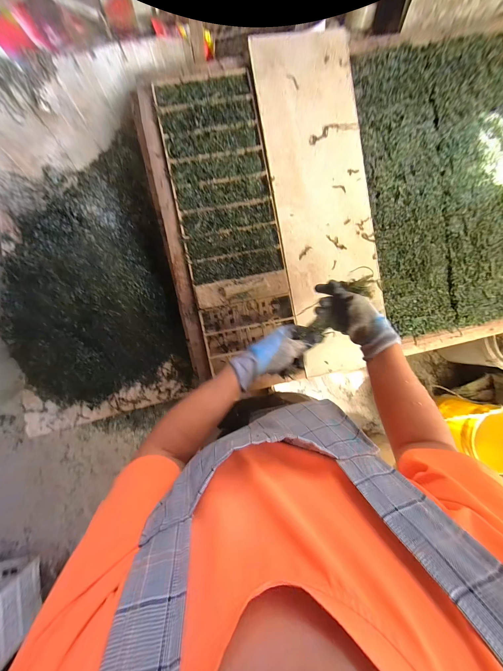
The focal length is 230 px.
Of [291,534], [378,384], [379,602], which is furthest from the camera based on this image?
[378,384]

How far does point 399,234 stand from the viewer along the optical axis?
58.6 cm

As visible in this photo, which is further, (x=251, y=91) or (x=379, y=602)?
(x=251, y=91)

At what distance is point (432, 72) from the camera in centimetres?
55.0

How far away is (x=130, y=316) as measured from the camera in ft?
1.977

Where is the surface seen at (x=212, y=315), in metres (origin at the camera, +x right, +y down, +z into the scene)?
(-0.100, -0.051, 0.583)

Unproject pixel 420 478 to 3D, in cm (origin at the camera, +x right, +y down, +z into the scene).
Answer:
(17.4, 14.7, 23.4)

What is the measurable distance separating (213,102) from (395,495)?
79.3cm

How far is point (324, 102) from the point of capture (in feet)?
1.782

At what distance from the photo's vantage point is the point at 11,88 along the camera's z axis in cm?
54.6

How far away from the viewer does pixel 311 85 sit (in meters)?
0.539

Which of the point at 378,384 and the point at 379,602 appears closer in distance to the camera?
the point at 379,602

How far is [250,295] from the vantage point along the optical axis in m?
0.549

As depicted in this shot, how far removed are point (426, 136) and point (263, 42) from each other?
1.457ft

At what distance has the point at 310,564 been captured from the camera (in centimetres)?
15.2

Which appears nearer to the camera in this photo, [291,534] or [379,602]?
[379,602]

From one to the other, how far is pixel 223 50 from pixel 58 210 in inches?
26.06

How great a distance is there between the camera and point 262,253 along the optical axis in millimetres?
564

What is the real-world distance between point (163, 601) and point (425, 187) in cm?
86.2

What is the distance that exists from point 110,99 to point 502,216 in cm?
108.1

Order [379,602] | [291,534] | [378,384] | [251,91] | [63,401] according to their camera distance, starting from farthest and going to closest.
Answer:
[63,401] → [251,91] → [378,384] → [291,534] → [379,602]

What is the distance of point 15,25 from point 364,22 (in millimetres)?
858

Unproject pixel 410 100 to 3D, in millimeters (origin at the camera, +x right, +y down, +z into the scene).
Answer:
(389, -576, 555)
